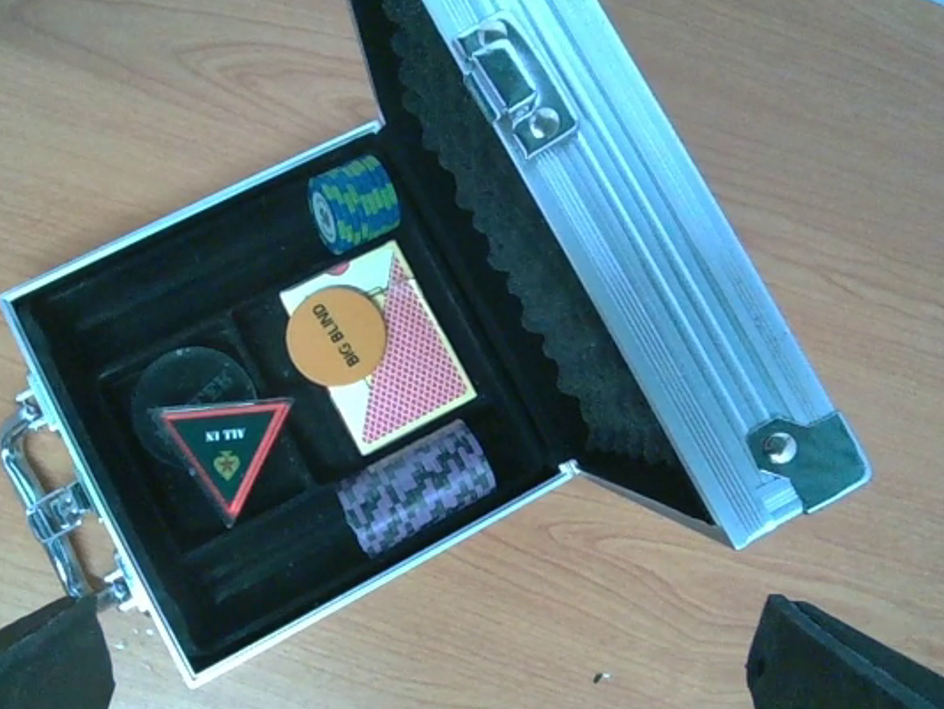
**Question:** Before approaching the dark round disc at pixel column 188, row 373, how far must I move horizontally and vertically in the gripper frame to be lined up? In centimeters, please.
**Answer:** 12.4cm to the left / 7.2cm down

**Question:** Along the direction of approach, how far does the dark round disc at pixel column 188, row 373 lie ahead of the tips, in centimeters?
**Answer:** ~24.3cm

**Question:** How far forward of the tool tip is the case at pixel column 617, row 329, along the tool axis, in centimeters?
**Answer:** ~5.9cm

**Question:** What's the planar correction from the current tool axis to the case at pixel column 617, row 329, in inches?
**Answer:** 1.4in to the right / 0.9in up

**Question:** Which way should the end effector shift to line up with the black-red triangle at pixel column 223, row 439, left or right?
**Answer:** left

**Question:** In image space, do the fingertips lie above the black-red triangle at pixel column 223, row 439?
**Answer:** no

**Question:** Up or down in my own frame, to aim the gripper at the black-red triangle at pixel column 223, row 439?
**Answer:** down

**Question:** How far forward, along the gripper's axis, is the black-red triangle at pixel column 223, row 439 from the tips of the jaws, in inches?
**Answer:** ~8.7in

